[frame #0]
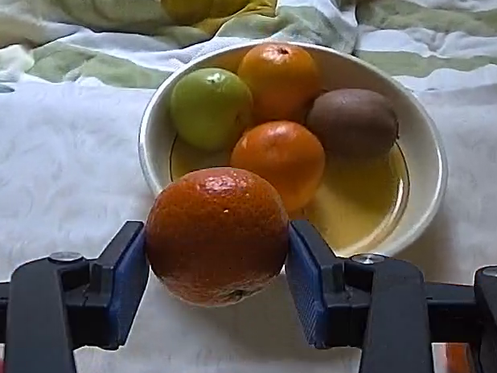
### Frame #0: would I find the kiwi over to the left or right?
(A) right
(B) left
A

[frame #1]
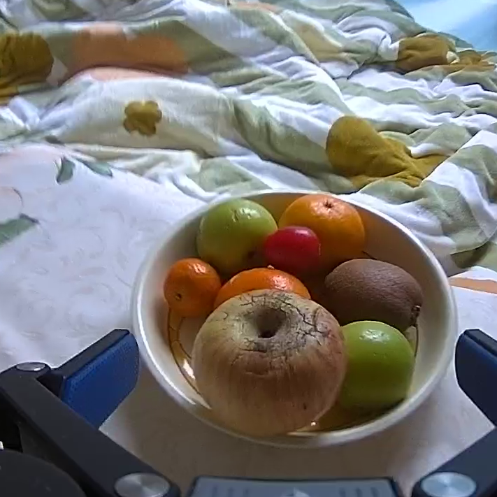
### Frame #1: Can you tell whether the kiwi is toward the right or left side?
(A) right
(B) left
A

